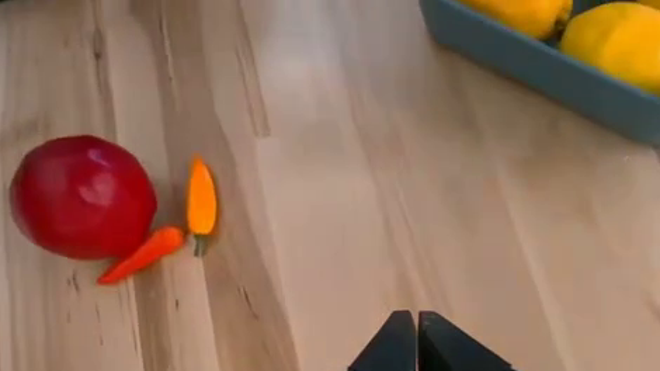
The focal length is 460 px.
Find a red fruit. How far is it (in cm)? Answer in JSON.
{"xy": [82, 194], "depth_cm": 22.9}
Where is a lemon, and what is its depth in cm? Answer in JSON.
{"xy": [625, 35], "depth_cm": 21.7}
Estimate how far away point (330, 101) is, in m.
0.284
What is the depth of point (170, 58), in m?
0.307
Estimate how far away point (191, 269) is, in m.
0.266
